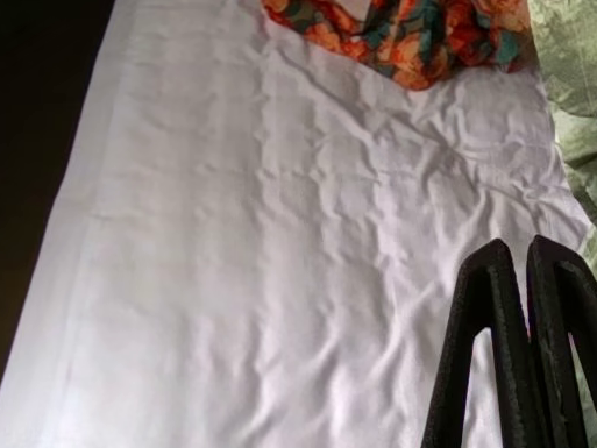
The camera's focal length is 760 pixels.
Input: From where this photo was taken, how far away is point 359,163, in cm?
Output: I'd say 93.5 cm.
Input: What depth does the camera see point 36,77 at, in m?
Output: I'd say 2.103 m.
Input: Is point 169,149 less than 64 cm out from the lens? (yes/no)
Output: No
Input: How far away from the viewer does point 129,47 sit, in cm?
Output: Around 110.1 cm.
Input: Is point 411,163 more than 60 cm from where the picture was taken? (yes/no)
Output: Yes
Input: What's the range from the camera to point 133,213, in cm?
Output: The camera is 88.3 cm from point 133,213.
